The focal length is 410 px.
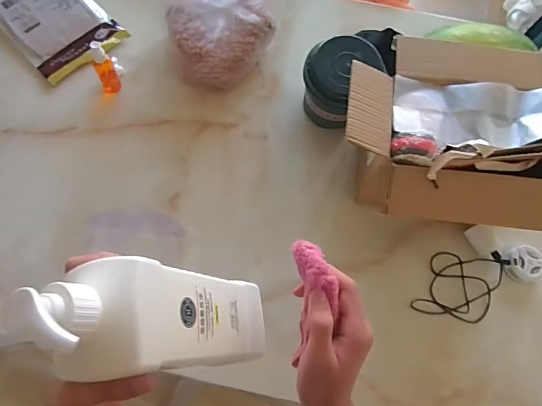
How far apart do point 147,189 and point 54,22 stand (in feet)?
1.387

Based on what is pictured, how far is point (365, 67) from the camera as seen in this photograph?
0.626 m

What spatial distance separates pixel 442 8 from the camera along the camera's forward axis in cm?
210.6

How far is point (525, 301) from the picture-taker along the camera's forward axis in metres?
0.748

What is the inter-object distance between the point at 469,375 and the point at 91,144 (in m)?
0.790

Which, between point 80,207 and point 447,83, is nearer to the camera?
point 447,83

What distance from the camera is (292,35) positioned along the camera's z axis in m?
0.857

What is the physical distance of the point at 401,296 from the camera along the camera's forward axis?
729mm

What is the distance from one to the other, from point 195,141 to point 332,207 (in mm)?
291

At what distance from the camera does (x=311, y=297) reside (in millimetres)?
375

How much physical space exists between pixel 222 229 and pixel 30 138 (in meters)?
0.418

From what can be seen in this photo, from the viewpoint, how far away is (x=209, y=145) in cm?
78.6

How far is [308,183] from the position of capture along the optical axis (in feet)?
2.582

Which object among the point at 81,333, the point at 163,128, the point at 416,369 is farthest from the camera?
the point at 163,128

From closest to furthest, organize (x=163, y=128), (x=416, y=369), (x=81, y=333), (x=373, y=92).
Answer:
(x=81, y=333)
(x=373, y=92)
(x=416, y=369)
(x=163, y=128)

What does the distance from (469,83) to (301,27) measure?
0.367 metres

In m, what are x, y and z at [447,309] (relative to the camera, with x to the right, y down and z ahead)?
(0.300, 0.181, 0.734)

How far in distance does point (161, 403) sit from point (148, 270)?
84.7 cm

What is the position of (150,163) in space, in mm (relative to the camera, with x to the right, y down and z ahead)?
(-234, -77, 775)

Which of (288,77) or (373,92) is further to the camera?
(288,77)

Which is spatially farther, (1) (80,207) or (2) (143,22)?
(2) (143,22)

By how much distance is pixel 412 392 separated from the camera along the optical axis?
68.6cm

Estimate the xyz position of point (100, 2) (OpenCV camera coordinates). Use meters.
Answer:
(-0.373, -0.437, 0.854)
